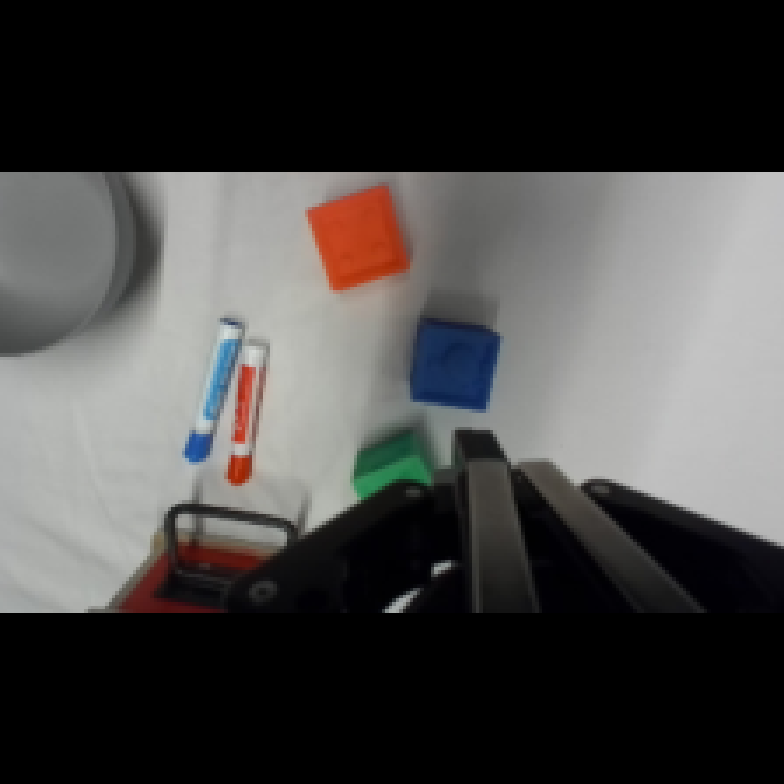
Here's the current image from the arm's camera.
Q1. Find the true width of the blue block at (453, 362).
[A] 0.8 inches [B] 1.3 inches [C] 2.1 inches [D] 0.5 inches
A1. C

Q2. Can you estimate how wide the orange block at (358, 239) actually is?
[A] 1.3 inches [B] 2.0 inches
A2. B

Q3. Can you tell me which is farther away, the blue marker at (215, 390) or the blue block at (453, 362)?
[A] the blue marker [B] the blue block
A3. A

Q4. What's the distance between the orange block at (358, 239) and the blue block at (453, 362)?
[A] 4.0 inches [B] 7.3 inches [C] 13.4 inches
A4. A

